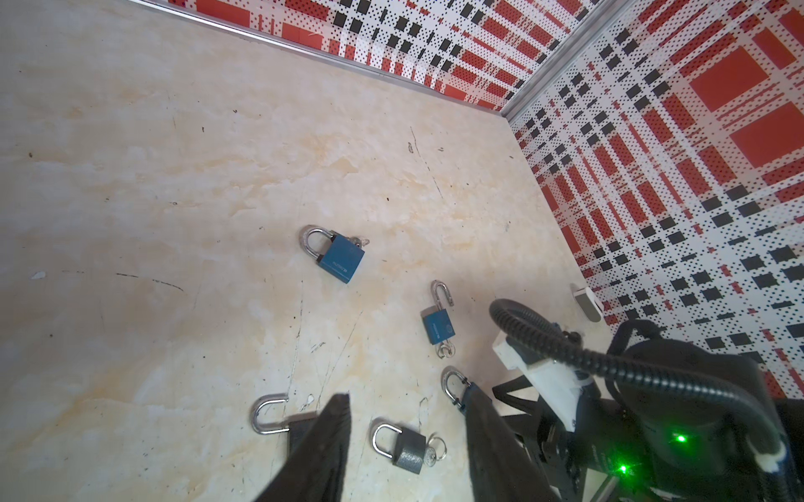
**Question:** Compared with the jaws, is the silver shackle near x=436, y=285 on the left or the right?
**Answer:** right

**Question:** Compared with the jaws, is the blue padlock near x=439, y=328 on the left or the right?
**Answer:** right

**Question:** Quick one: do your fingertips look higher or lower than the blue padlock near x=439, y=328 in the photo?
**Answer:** lower

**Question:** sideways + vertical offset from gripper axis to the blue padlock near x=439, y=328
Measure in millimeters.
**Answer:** 44 right, 158 down

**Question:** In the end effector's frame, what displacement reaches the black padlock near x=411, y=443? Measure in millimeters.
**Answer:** 6 right, 207 down, 112 forward

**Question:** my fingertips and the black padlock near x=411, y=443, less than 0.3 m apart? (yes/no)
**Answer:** yes

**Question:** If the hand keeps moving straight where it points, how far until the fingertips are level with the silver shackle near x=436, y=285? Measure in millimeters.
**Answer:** 272

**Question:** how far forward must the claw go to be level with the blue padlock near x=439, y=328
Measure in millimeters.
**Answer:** 216

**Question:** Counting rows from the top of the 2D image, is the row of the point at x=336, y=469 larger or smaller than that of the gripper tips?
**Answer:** larger

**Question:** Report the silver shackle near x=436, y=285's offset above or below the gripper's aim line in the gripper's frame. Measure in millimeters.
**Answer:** 133 down

